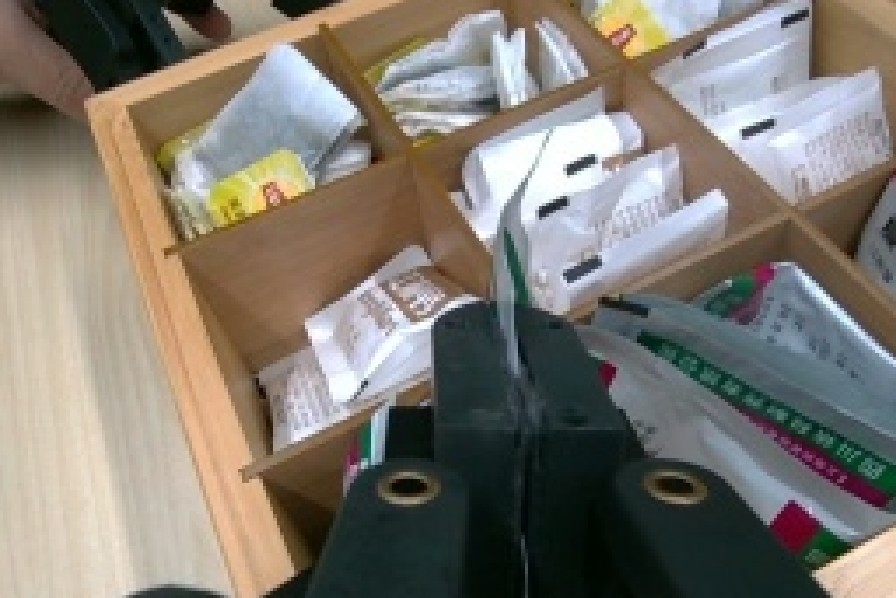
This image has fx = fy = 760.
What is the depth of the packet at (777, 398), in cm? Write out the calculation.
Physical size: about 1.7 cm
Edges: (760, 429), (800, 359)
Apparent size = sqrt((800 - 760)^2 + (429 - 359)^2) = 81 px
Depth = focal length * physical size / apparent size = 760 * 1.7 / 81 = 16.0 cm
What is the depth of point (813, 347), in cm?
17.2
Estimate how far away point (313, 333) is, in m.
0.238
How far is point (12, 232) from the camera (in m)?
0.315
